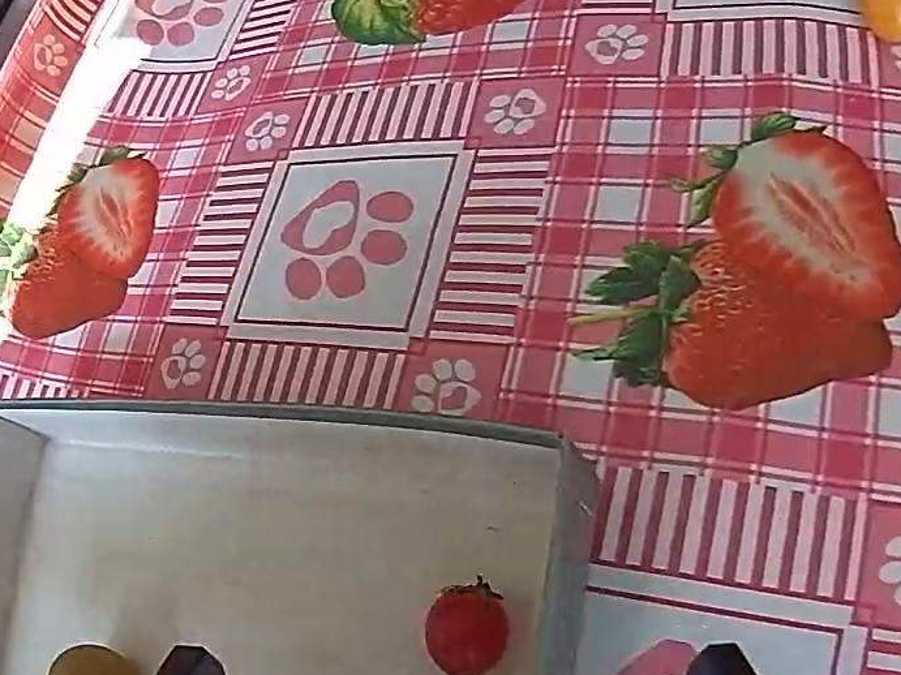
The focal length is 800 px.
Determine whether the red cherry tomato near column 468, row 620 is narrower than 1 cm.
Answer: no
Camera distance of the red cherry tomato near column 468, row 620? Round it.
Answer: about 18 cm
